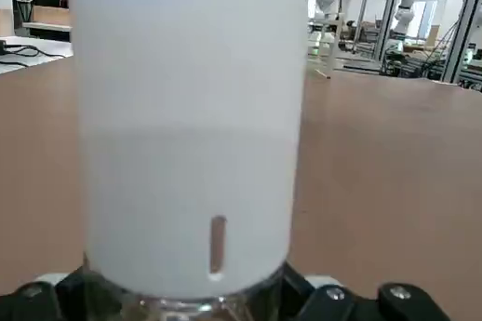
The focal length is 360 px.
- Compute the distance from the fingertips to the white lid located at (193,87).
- 0.098 m.
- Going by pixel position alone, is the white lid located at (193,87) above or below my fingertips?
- Above.
